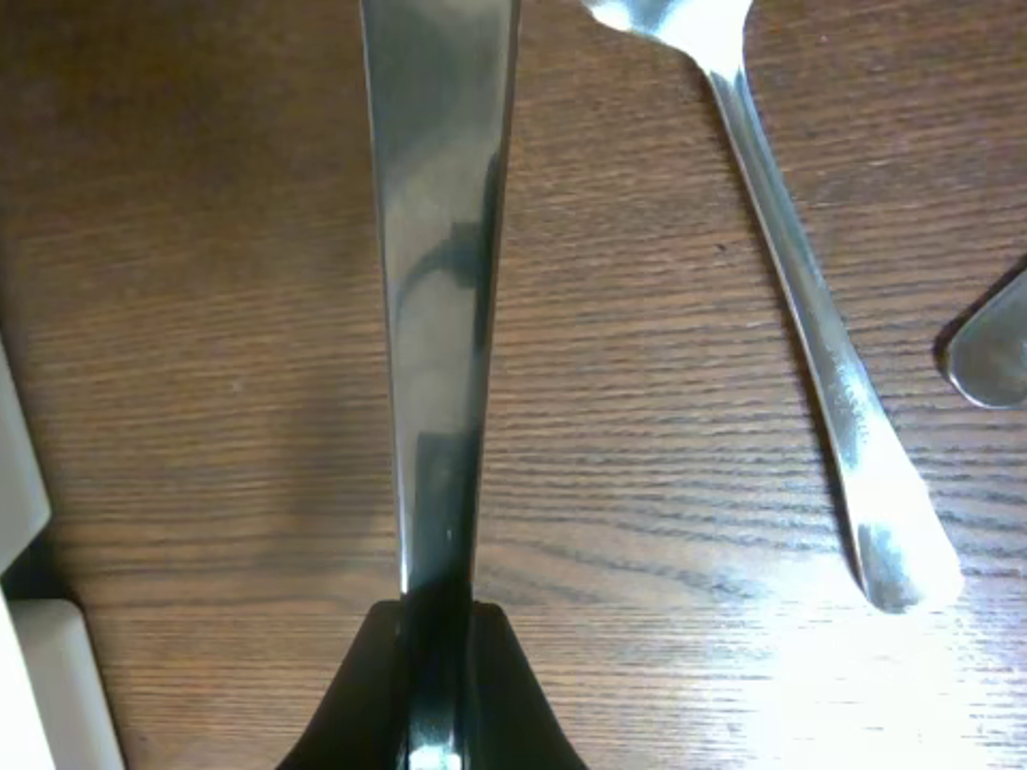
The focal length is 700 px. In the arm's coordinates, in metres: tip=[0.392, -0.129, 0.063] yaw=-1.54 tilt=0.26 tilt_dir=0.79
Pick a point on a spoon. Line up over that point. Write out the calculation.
Spoon: at (1021, 334)
Going straight down, the gripper lands at: (488, 460)
Offset right in the image ≈ 0.104 m
Offset up in the image ≈ 0.034 m
Image right, in the arm's axes = (cos(yaw), sin(yaw)) = (cos(-1.54), sin(-1.54)) = (0.031, -1.000)
Image up, in the arm's axes = (-sin(yaw), cos(yaw)) = (1.000, 0.031)
Move = offset right * image right + offset up * image up = 0.104 * (0.031, -1.000) + 0.034 * (1.000, 0.031) = (0.037, -0.103) m
Target = tip + move = (0.392, -0.129) + (0.037, -0.103) = (0.429, -0.232) m
Length of the move = sqrt(0.037^2 + (-0.103)^2) = 0.109 m
Lined up already (within 0.02 m)? 0.109 >= 0.02, so no
